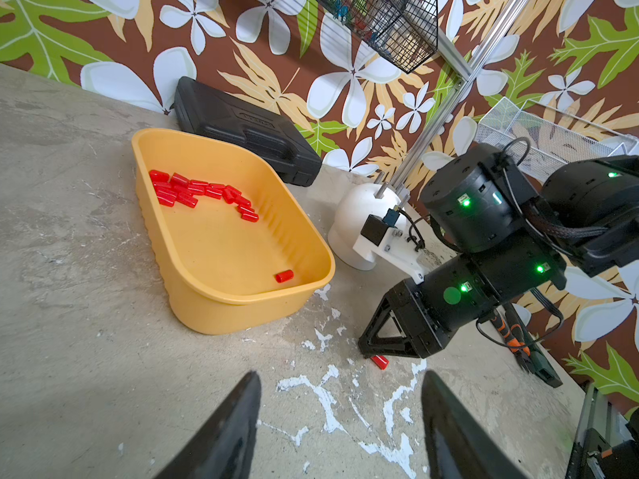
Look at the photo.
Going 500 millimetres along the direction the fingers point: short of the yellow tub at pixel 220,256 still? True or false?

False.

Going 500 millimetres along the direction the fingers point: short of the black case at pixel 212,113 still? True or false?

False.

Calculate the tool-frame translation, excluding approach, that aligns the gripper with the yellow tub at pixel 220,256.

Aligning the claw with the yellow tub at pixel 220,256 in the end effector's frame takes 14.0 centimetres left and 7.0 centimetres down.

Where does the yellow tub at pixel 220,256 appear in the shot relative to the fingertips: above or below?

In the shot, the yellow tub at pixel 220,256 is above the fingertips.

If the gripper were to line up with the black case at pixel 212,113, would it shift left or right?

That's left.

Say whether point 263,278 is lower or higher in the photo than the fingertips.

Point 263,278 is higher in the photo.

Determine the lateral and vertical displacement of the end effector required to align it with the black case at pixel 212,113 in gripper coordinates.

The gripper should go 20.5 centimetres left and 5.7 centimetres up.

